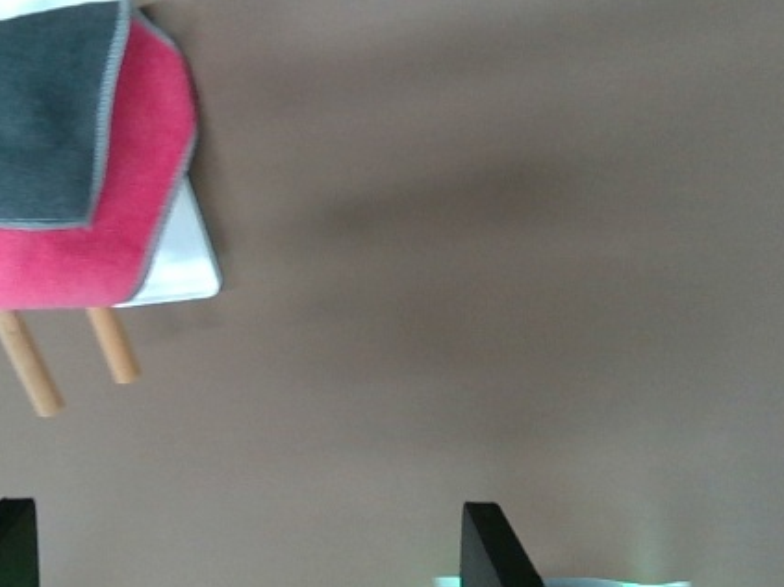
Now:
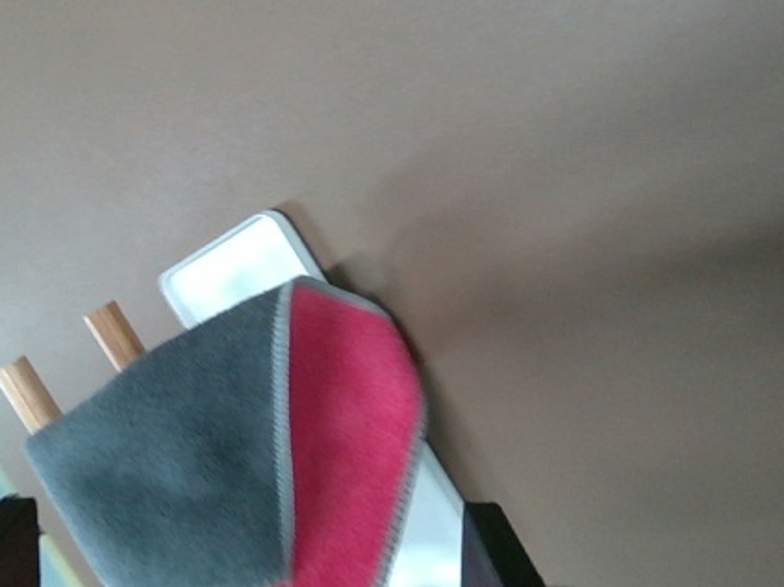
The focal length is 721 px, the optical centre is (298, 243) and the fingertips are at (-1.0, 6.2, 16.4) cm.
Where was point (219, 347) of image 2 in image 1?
[70, 31]
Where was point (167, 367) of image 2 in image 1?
[25, 35]
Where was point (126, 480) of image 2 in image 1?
out of view
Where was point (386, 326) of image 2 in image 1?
[179, 61]
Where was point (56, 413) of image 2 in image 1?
out of view
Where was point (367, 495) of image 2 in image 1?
[150, 180]
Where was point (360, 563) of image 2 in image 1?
[142, 223]
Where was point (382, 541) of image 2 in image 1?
[159, 212]
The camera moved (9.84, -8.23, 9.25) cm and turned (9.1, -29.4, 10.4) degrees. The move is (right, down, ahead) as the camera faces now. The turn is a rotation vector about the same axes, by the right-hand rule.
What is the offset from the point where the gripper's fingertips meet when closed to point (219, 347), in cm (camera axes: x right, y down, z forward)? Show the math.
In image 1: (70, 31)
Lens distortion: small
Without the rotation = (70, 31) rotated by (-9.1, 29.4, -10.4) degrees = (427, 166)
Shift in x = 427 − 219 = 208 px
Pixels from centre = 427 − 298 = 129 px
Depth = (focal length × move right − pixels from centre × move ahead) / shift = (721 × 9.84 − 129 × 9.25) / 208 = (7094.64 − 1193.25) / 208 = 5901.39 / 208 = 28.4 cm
Right of the camera = (x − centre x) × depth / focal length = (219 − 298) × 28.4 / 721 = -3.1 cm
Down from the camera = (y − centre y) × depth / focal length = (347 − 243) × 28.4 / 721 = 4.1 cm
From the fingertips = (right, down, depth) − fingertips = (-3.1, 4.1, 28.4) − (-1.0, 6.2, 16.4) = (-2.1, -2.1, 12.0) cm
Between the fingers? no
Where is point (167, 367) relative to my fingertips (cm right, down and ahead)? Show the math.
In image 1: (25, 35)
Lens distortion: small
Without the rotation = (25, 35) rotated by (-9.1, 29.4, -10.4) degrees = (389, 180)
Shift in x = 389 − 167 = 222 px
Pixels from centre = 389 − 298 = 91 px
Depth = (focal length × move right − pixels from centre × move ahead) / shift = (721 × 9.84 − 91 × 9.25) / 222 = (7094.64 − 841.75) / 222 = 6252.89 / 222 = 28.2 cm
Right of the camera = (x − centre x) × depth / focal length = (167 − 298) × 28.2 / 721 = -5.1 cm
Down from the camera = (y − centre y) × depth / focal length = (367 − 243) × 28.2 / 721 = 4.8 cm
From the fingertips = (right, down, depth) − fingertips = (-5.1, 4.8, 28.2) − (-1.0, 6.2, 16.4) = (-4.1, -1.4, 11.8) cm
Between the fingers? no
